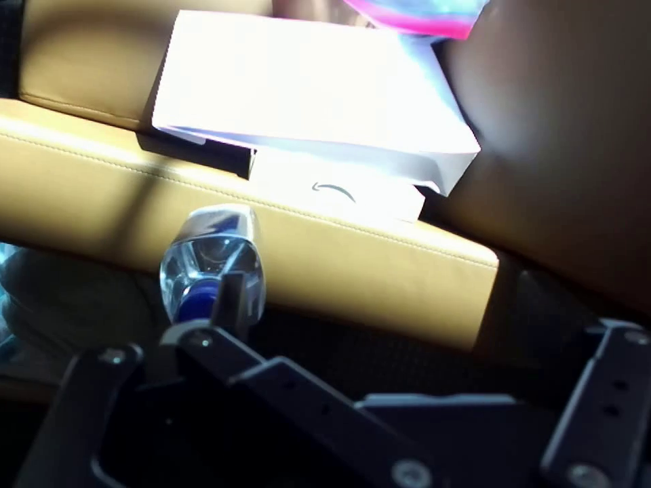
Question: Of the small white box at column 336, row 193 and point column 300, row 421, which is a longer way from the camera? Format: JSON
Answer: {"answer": "small white box at column 336, row 193"}

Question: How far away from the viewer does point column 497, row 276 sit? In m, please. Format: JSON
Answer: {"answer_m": 0.470}

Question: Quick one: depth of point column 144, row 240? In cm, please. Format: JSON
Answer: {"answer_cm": 41.2}

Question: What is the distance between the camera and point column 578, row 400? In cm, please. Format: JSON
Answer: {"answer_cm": 9.3}

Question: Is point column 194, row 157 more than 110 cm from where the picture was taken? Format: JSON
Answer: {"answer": false}

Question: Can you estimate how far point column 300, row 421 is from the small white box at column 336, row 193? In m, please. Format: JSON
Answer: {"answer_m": 0.379}

